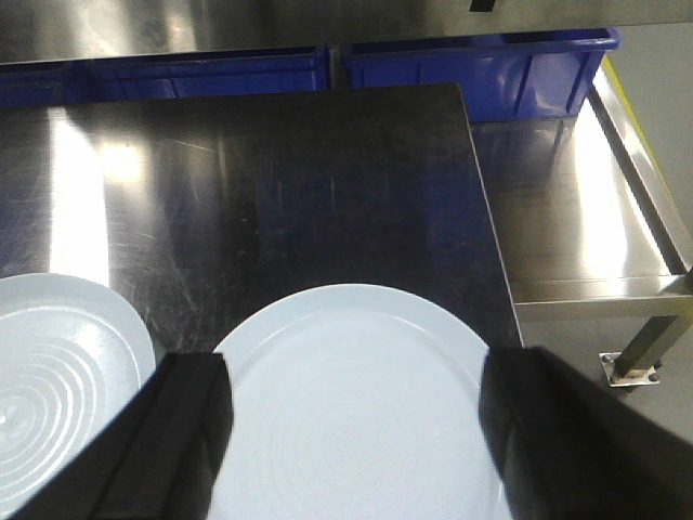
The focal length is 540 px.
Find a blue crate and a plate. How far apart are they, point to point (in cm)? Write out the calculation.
Blue crate: pixel (525, 75), depth ~ 100.1 cm
Plate: pixel (354, 378), depth ~ 31.2 cm
Difference in the image plane ~ 51.1 cm
Depth difference = 100.1 - 31.2 = 68.9 cm
Distance = sqrt(difference in the image plane**2 + depth difference**2) = sqrt(51.1**2 + 68.9**2) = 85.8 cm
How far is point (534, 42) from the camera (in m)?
0.949
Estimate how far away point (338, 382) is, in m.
0.311
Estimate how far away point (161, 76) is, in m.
0.936
